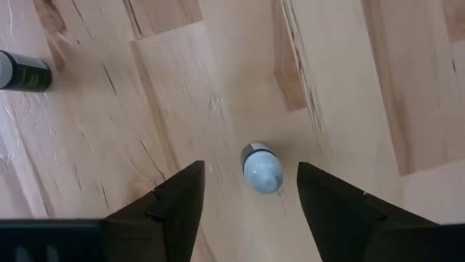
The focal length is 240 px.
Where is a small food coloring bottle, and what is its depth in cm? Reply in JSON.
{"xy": [261, 167], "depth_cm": 10.1}
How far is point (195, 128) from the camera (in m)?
0.138
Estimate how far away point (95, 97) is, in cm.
13.5
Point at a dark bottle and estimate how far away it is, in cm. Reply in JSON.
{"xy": [22, 73], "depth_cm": 11.5}
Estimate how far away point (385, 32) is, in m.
0.133
